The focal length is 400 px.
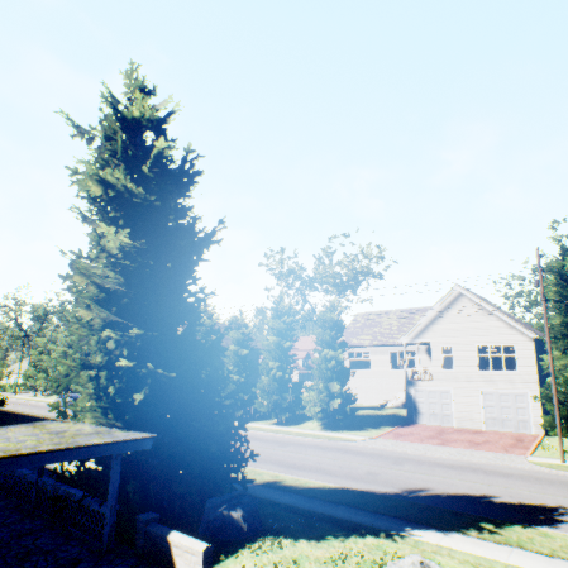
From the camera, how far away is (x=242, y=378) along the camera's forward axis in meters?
39.7

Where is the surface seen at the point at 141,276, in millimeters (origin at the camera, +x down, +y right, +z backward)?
(-229, -4427, -12920)

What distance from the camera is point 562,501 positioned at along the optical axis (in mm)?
14958

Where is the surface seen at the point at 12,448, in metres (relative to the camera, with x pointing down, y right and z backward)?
(3.75, -6.16, -9.64)

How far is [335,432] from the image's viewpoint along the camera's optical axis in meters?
32.0

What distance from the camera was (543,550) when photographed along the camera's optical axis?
35.0 ft

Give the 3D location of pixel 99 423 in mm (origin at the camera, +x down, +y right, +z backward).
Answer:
(4428, -5823, -13274)

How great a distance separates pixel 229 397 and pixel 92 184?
346 inches

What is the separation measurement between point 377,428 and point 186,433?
2121 cm

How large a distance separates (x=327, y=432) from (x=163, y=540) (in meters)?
22.9

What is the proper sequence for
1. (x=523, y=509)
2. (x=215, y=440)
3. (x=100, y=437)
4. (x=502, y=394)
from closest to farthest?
(x=100, y=437), (x=215, y=440), (x=523, y=509), (x=502, y=394)

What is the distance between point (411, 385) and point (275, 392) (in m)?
12.2

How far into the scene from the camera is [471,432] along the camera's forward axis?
29.5 meters

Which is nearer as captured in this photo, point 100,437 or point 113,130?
point 100,437

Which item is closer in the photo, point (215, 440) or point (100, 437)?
point (100, 437)

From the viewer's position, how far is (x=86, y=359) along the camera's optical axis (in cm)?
1333

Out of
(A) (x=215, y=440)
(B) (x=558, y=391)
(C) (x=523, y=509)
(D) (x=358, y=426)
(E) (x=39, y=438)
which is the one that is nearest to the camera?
(E) (x=39, y=438)

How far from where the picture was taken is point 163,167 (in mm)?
13976

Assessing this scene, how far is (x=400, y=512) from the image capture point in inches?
539

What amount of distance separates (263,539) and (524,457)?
17762 mm

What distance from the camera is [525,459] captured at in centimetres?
2162

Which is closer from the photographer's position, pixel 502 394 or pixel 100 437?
pixel 100 437

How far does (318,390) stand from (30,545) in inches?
943
